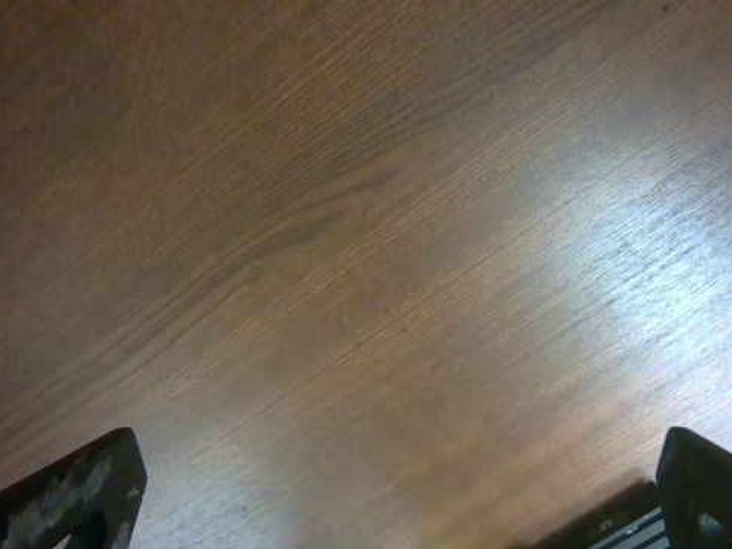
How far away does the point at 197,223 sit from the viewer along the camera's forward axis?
282 mm

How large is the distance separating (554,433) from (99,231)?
12.65 inches

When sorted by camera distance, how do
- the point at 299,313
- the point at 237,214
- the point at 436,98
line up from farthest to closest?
the point at 299,313 → the point at 237,214 → the point at 436,98

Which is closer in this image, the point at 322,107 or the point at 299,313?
the point at 322,107

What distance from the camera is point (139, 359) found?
1.029 feet

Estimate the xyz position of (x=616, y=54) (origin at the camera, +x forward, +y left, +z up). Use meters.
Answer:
(0.252, -0.134, 0.118)

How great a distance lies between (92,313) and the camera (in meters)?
0.301

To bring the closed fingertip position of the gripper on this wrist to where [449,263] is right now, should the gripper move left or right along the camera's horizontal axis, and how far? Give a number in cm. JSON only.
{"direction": "right", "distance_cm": 4.3}

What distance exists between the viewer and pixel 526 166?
0.274 metres

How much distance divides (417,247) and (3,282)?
9.21 inches

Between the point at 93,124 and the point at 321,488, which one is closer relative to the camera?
the point at 93,124

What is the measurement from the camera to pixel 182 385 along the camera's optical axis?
322 mm

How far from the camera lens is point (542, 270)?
0.980 ft

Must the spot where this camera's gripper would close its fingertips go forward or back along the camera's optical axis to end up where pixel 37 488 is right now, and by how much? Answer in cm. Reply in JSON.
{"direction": "back", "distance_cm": 2.1}

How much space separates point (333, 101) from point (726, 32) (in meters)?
0.214

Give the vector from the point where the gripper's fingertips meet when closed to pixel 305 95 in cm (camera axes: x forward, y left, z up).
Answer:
(16.4, 3.8, 12.7)

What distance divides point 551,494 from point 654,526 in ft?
0.276

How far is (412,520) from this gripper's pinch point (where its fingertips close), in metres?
0.320

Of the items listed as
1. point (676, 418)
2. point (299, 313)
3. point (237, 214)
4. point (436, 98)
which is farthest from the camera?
point (676, 418)

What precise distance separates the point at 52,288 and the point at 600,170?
0.321m

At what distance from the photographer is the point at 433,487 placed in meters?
0.363

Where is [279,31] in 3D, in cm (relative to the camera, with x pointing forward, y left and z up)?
(24.7, 4.2, 12.0)

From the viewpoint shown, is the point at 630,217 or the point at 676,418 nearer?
the point at 630,217

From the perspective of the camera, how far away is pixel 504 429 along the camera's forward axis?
0.345 meters

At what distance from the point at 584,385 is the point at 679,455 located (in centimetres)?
27.1

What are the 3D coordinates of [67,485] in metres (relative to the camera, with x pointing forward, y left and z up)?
(0.077, 0.044, -0.032)

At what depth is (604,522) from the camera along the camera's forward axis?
0.376m
